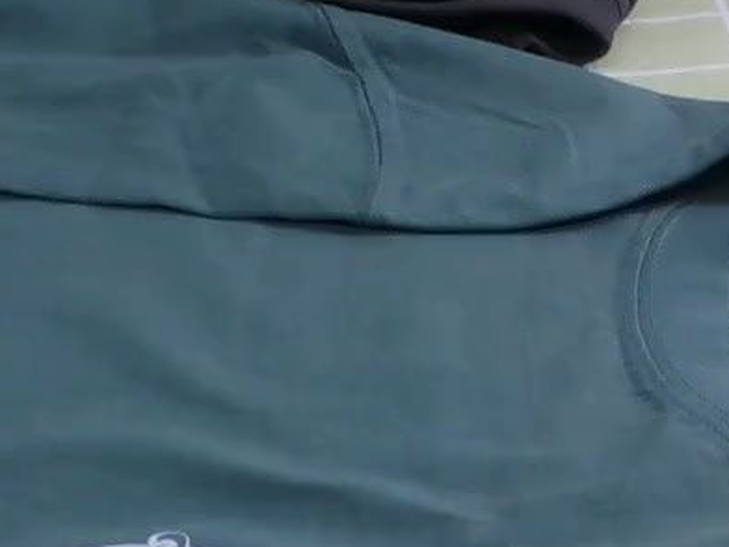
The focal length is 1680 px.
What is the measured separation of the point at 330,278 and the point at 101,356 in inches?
2.55

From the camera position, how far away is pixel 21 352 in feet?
1.43

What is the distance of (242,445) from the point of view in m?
0.39

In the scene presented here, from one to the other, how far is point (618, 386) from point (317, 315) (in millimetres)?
85

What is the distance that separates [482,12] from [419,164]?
0.253 ft

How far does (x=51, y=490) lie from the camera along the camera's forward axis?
0.39 m

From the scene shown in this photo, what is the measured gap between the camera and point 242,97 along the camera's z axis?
1.732ft

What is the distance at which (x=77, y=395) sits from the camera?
1.365 feet

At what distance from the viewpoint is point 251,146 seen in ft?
1.67

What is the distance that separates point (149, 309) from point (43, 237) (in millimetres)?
54

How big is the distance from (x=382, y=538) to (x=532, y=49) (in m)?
0.23

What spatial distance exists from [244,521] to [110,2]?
0.793 feet

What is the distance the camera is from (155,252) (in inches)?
18.59

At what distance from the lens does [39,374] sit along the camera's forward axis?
426 millimetres

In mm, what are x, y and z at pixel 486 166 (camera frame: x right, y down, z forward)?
(36, -31, 493)

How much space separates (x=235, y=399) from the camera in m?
0.41

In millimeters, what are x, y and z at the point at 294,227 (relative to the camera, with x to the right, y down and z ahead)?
(-20, -13, 478)

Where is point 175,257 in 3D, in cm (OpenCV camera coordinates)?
(-5.2, -0.4, 46.9)
